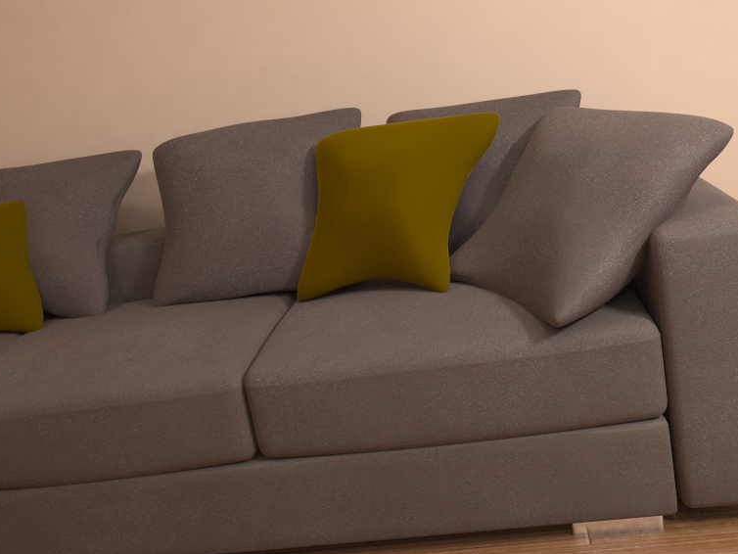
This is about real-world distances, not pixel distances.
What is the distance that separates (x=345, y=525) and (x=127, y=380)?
2.24ft

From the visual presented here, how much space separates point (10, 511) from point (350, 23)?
82.3 inches

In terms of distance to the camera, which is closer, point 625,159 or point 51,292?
point 625,159

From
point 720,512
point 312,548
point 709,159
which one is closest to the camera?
point 709,159

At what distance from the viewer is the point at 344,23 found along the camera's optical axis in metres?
3.33

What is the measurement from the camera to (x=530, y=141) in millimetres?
2529

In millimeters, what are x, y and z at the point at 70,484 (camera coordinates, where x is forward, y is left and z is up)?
(2332, 802, -559)

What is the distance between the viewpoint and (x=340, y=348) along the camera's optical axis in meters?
2.22

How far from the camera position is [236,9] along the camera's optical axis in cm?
336

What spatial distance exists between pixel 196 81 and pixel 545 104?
149cm

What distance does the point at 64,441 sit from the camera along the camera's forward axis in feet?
7.48

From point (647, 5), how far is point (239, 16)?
5.06ft

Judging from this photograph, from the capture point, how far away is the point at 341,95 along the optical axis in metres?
3.40

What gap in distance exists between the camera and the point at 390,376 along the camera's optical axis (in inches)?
83.8

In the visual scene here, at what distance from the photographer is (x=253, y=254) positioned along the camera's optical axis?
2.84 m

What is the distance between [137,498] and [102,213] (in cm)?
122

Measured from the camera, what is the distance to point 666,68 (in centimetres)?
325

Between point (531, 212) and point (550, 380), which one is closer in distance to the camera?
point (550, 380)

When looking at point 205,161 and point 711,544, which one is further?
point 205,161

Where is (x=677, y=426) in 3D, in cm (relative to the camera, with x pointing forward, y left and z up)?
(210, -74, -36)

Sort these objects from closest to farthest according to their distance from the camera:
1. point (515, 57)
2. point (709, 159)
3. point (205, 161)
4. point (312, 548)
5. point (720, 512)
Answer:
point (709, 159) → point (720, 512) → point (312, 548) → point (205, 161) → point (515, 57)

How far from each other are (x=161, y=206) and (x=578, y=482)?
216cm

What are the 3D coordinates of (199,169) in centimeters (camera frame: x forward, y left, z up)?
(292, 58, 36)
